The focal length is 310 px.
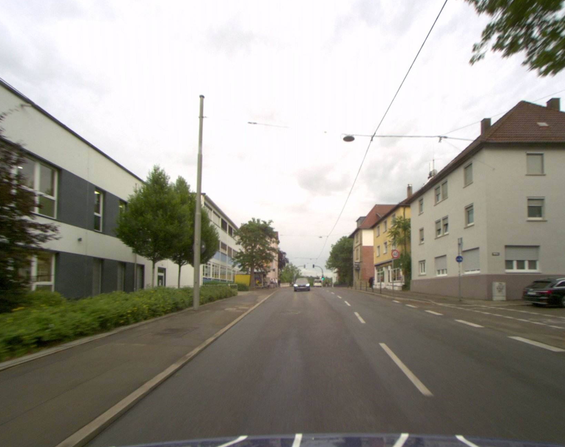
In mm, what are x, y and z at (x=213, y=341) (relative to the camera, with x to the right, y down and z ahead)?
(-1684, 2920, 7477)

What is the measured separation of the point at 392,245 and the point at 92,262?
30.7 metres

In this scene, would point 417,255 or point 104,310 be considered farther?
point 417,255

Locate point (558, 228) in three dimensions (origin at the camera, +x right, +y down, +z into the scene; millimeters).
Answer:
(16672, 277, 18219)

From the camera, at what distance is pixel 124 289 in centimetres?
2157

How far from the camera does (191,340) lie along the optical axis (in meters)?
7.52

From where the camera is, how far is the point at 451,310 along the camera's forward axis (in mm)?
13823

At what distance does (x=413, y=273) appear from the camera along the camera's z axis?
30.1 metres

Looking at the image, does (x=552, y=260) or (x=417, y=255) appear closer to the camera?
(x=552, y=260)

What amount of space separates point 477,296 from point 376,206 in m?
44.9

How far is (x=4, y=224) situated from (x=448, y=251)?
2474cm

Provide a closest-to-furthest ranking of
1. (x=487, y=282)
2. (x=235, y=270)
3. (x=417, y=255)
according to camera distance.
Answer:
(x=487, y=282) < (x=417, y=255) < (x=235, y=270)

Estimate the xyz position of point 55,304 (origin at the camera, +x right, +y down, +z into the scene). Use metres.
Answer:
(-7.55, 2.75, 10.62)

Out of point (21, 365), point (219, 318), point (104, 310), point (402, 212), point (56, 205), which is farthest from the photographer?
point (402, 212)

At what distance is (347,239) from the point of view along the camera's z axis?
2772 inches

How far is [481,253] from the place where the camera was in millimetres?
18875

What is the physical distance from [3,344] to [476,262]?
73.9ft

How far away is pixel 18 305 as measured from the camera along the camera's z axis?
26.8 feet

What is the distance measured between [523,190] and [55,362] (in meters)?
23.4

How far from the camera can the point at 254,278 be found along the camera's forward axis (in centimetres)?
4346

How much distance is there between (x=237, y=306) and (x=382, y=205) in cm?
5199

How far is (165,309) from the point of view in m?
11.4

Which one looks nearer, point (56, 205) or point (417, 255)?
point (56, 205)
